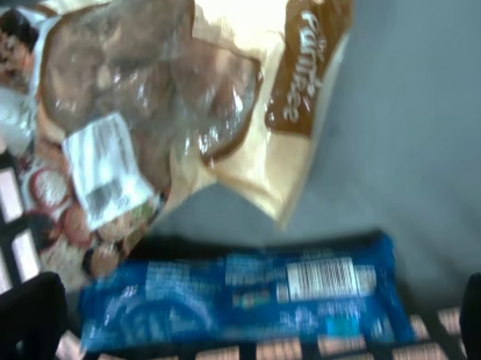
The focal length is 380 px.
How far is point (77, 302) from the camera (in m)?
0.212
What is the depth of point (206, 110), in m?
0.191
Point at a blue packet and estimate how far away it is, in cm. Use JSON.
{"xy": [252, 297], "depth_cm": 20.6}
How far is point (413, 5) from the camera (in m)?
0.216
